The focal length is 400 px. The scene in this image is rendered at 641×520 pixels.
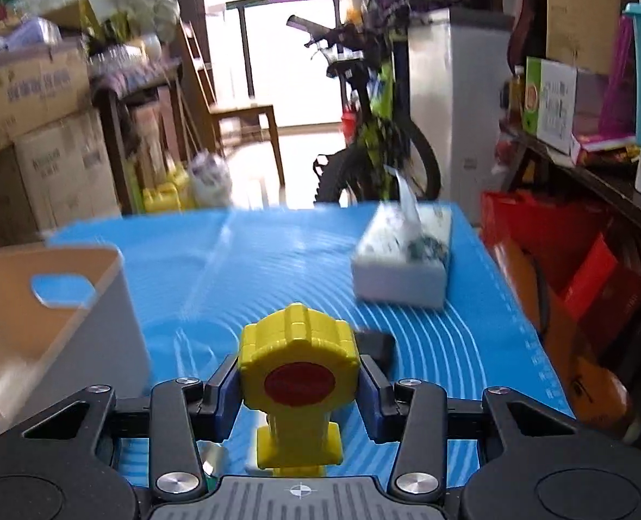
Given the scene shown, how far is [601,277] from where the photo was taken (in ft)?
2.161

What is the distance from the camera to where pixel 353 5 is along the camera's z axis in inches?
84.56

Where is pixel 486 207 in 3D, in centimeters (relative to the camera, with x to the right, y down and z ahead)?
(46.5, -15.0, 106.3)

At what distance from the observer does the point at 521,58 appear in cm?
100.2

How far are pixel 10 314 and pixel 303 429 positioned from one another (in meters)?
0.354

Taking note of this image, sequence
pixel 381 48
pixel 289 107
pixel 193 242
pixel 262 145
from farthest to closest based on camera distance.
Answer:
pixel 289 107
pixel 262 145
pixel 381 48
pixel 193 242

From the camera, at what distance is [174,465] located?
60 mm

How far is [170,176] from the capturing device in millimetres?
1651

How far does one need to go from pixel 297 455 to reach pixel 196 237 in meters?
0.466

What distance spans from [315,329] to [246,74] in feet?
10.306

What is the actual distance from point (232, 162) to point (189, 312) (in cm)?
207.5

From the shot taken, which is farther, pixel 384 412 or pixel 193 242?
pixel 193 242

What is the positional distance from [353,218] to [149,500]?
0.530 m

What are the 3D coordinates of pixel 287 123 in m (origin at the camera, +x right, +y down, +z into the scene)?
(-0.255, -1.083, 3.089)

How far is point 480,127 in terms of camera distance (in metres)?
1.295

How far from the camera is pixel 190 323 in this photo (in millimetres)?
386

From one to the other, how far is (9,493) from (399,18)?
4.924 feet

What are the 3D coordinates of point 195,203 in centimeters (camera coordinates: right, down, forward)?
(-54.9, -25.1, 172.5)

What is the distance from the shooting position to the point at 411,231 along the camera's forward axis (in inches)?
14.38

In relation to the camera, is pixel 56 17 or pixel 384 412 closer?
pixel 384 412

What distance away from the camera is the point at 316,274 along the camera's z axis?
0.451 metres

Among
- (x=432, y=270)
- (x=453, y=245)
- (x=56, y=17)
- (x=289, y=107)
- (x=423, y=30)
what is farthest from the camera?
(x=289, y=107)

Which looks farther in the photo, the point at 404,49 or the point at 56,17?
the point at 404,49
